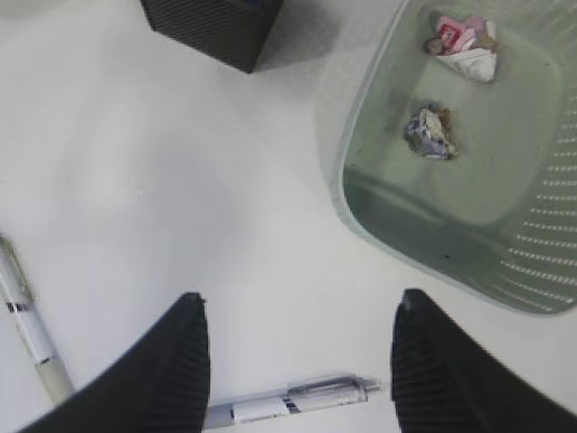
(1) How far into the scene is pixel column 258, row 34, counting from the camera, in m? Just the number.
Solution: 0.317
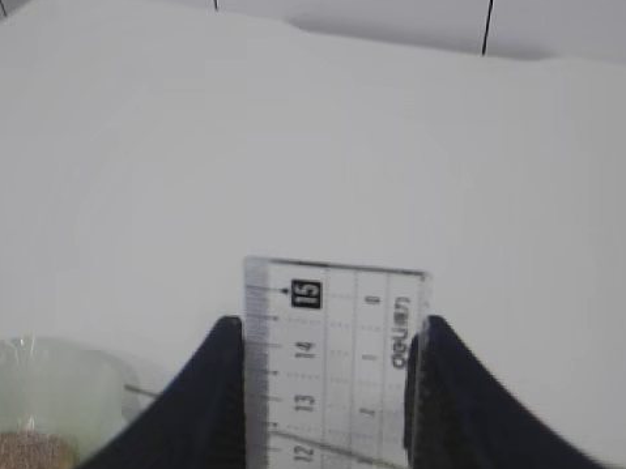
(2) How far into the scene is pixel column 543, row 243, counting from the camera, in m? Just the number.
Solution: 0.610
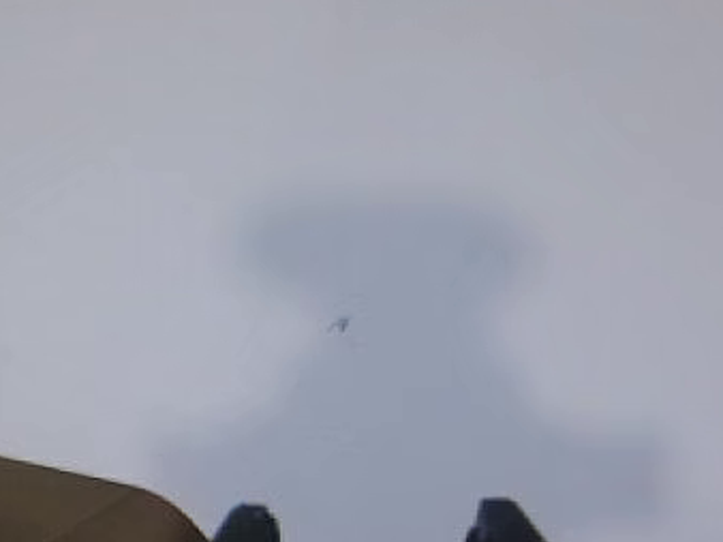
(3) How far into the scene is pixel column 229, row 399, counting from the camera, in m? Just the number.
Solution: 0.374
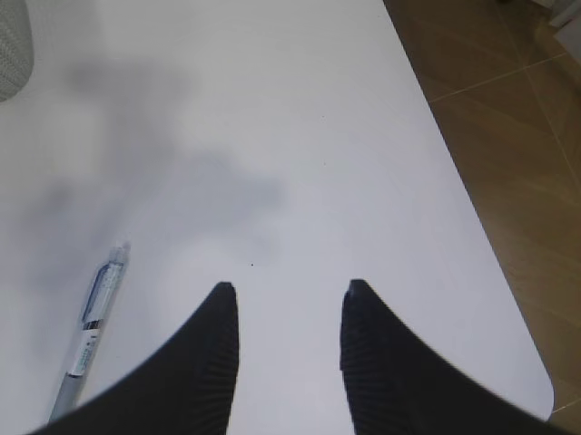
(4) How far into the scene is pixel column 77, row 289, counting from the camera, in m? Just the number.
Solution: 0.339
